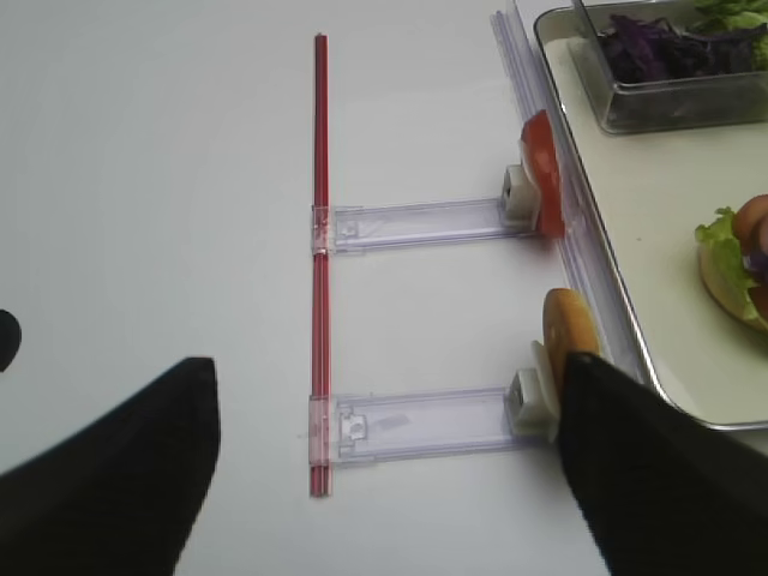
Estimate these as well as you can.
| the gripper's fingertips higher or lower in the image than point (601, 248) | lower |
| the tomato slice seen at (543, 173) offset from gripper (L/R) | right by 9.7 cm |
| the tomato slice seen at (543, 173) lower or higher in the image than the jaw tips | higher |
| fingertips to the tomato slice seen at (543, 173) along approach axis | 24.8 cm |
